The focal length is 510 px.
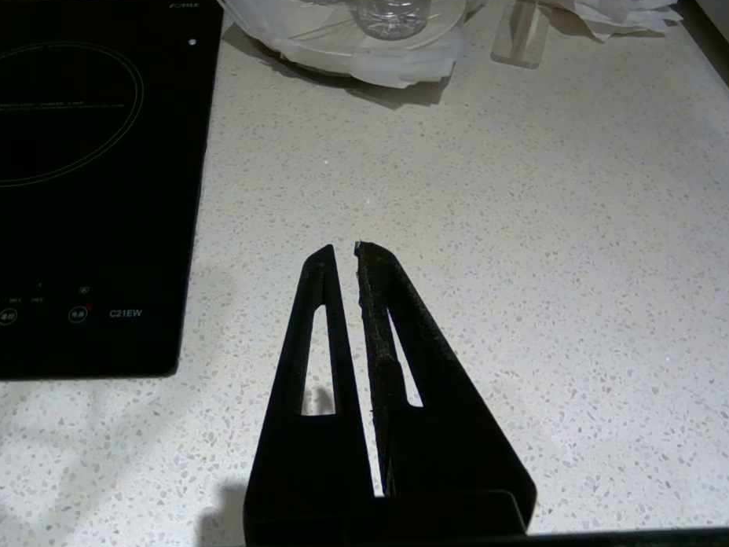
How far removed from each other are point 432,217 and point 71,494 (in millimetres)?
296

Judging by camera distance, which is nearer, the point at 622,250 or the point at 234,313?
the point at 234,313

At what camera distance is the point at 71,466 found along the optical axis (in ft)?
0.891

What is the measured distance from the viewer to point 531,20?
494 millimetres

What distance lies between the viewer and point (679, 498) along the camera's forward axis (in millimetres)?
294

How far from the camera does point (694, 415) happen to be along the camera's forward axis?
32.1 centimetres

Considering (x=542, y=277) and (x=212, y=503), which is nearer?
(x=212, y=503)

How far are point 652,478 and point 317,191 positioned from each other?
28.3 centimetres

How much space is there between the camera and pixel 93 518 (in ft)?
0.851

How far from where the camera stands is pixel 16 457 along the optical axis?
27.1 cm

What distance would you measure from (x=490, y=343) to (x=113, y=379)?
0.240 m

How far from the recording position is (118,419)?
288 mm

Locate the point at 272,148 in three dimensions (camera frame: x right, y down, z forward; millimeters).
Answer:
(-77, -104, 417)

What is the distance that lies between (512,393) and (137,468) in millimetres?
226

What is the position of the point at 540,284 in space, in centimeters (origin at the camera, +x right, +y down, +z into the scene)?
(12.0, 0.8, 36.4)

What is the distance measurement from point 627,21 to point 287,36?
13.22 inches

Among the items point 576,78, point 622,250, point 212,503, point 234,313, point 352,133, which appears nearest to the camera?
point 212,503

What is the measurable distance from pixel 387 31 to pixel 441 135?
11.0 cm

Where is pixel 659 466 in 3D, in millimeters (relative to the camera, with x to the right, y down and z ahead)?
(166, 109, 303)

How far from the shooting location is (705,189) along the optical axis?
1.395ft

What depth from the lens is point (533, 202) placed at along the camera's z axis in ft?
1.329

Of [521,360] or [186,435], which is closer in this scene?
[186,435]

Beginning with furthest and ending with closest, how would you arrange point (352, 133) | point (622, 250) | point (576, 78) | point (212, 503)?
point (576, 78)
point (352, 133)
point (622, 250)
point (212, 503)
